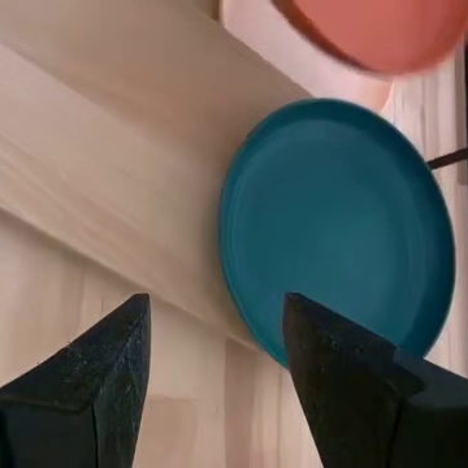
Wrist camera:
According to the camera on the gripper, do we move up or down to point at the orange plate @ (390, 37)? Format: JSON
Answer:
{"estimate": "up"}
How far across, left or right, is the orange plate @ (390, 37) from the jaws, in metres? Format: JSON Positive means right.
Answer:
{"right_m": 0.115}
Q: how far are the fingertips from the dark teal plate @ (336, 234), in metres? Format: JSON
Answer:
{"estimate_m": 0.213}
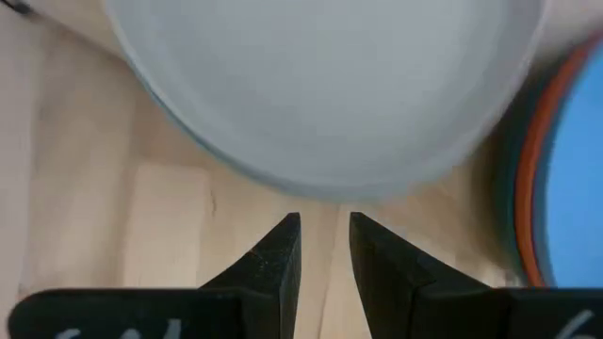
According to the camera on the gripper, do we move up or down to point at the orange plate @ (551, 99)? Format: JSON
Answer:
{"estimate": "up"}
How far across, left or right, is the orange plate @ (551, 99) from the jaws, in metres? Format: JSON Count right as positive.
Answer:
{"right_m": 0.121}
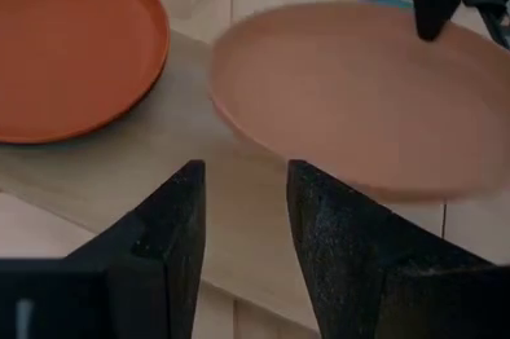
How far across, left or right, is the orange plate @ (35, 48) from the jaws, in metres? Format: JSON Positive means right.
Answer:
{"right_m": -0.153}
